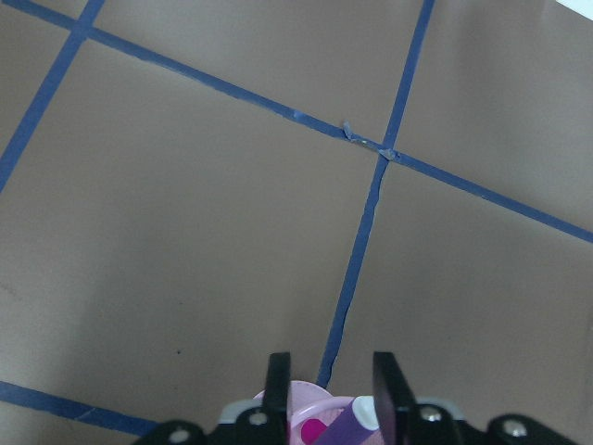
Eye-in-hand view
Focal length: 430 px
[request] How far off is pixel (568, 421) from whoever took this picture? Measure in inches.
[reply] 13.4 inches or so.
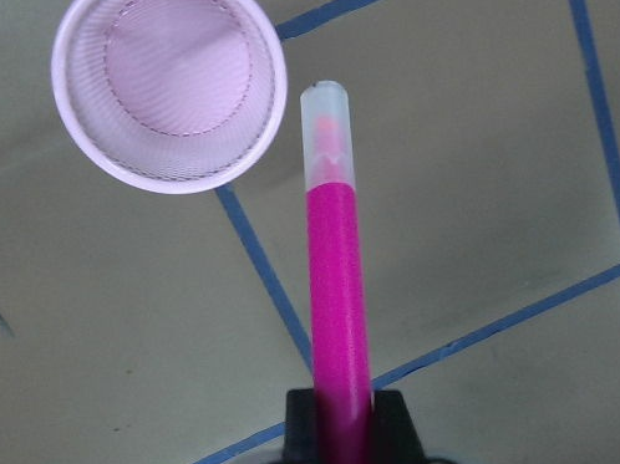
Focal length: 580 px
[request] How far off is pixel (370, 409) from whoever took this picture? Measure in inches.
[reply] 5.9 inches or so.
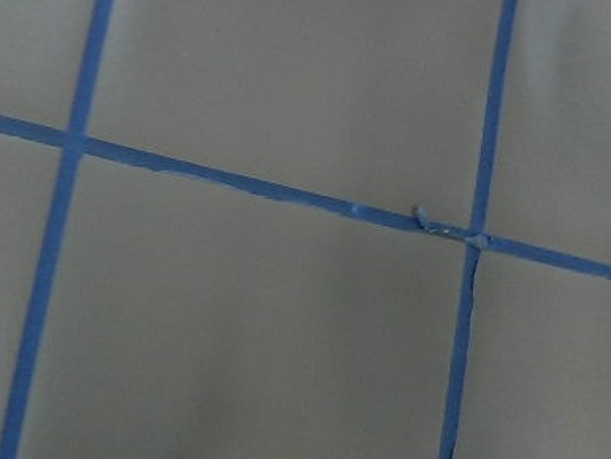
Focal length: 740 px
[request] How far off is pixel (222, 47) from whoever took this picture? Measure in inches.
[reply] 17.6 inches or so.
